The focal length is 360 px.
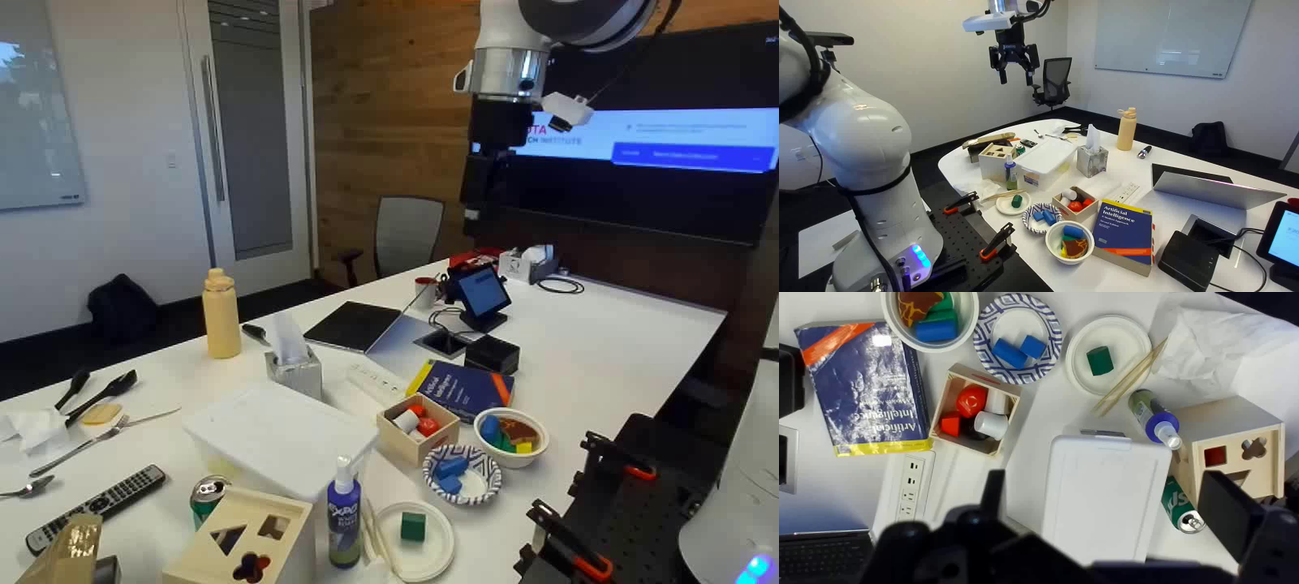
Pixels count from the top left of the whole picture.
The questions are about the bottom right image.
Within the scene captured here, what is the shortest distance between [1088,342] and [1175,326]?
14.9 cm

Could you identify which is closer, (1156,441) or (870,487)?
(1156,441)

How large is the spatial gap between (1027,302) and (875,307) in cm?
26.6

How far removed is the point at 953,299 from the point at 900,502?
1.443 feet

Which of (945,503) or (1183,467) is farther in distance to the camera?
(945,503)

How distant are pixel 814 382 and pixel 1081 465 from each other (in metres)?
0.503

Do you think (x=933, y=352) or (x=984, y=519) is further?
(x=933, y=352)

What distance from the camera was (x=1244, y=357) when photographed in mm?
652

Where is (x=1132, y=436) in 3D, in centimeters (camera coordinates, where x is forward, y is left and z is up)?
(72.1, -18.7, 0.2)

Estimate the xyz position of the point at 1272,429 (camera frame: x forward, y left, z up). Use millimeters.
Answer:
(560, -361, 14)

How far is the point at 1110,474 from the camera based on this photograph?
2.058 feet

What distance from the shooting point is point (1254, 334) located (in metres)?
0.623

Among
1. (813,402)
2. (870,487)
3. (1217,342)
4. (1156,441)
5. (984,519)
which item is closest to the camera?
(984,519)

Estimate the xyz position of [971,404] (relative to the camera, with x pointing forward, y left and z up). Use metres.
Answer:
(0.659, 0.126, 0.062)

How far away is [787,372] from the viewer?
0.629 metres

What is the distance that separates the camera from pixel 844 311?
628mm

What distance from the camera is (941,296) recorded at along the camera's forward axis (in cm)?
58.8

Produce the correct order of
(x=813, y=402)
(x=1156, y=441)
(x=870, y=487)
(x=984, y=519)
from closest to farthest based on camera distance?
(x=984, y=519) → (x=1156, y=441) → (x=813, y=402) → (x=870, y=487)

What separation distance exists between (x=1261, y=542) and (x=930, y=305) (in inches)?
24.21

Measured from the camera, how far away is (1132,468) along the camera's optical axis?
0.622 metres

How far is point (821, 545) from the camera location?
79.4 centimetres

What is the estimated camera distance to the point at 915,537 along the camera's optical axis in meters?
0.103

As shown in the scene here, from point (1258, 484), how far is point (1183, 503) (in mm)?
123
